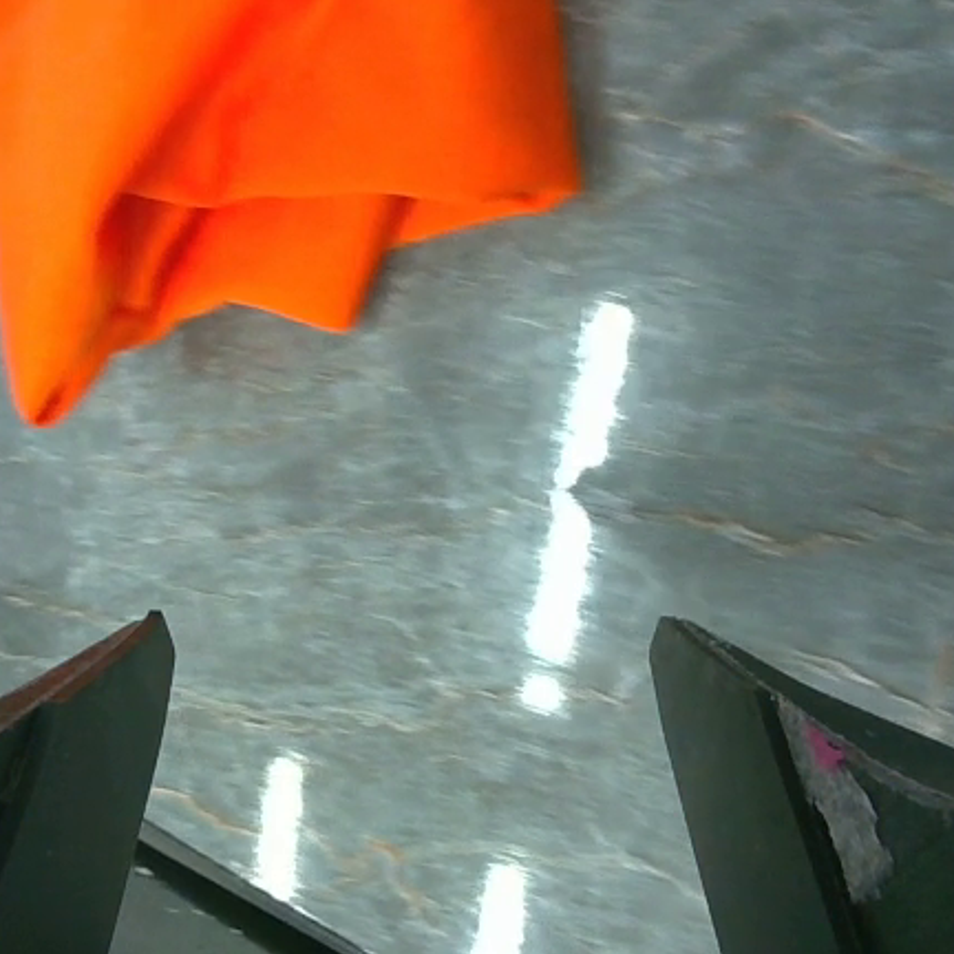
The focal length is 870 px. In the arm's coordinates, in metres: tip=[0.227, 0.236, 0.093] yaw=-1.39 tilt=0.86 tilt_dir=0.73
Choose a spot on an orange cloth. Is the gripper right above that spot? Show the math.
Orange cloth: pixel (193, 151)
Spot straight below the gripper: (581, 556)
Gap right in the image ≈ -0.086 m
Gap up in the image ≈ 0.101 m
Image right, in the arm's axes = (cos(yaw), sin(yaw)) = (cos(-1.39), sin(-1.39)) = (0.180, -0.984)
Image up, in the arm's axes = (-sin(yaw), cos(yaw)) = (0.984, 0.180)
Move = gap right · image right + gap up · image up = -0.086 · (0.180, -0.984) + 0.101 · (0.984, 0.180) = (0.084, 0.103) m
Target = tip + move = (0.227, 0.236) + (0.084, 0.103) = (0.311, 0.339) m
Distance to move = √(0.084² + 0.103²) = 0.133 m
Lined up (within 0.02 m)? 0.133 ≥ 0.02, so no
